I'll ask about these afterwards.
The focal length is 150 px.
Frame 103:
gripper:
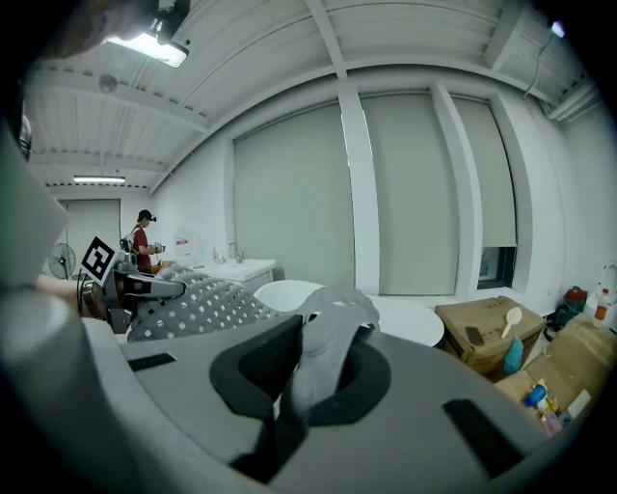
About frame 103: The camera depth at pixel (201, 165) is 1.88 m.
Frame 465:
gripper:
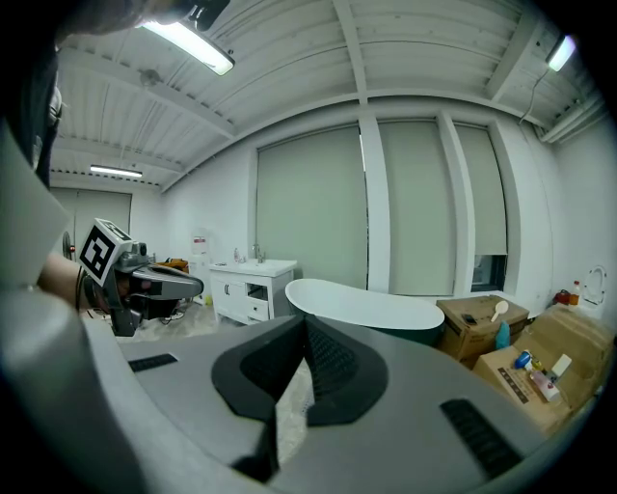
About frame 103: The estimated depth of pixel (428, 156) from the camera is 1.01 m.
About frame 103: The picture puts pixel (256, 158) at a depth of 1.65 m.
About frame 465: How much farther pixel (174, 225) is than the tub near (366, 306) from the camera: 1.66 m.
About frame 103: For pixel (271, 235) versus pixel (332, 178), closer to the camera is pixel (332, 178).
